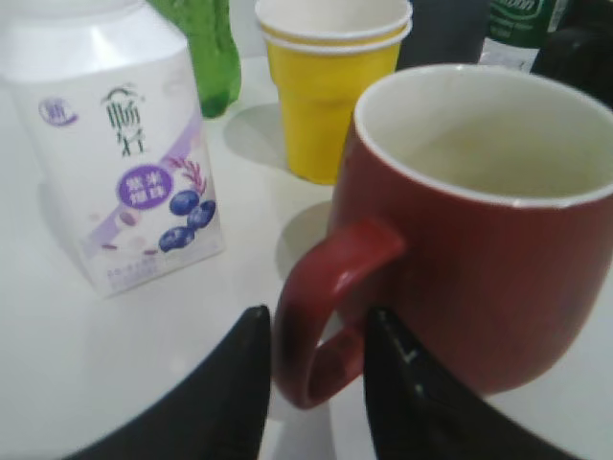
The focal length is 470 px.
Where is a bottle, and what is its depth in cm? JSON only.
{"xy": [99, 72], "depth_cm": 14.0}
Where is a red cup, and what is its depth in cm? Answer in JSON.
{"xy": [471, 219], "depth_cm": 11.0}
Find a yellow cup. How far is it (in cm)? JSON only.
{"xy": [320, 80], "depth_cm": 20.1}
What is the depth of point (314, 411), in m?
0.152
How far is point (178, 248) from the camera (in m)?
0.191
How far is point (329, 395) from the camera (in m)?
0.143
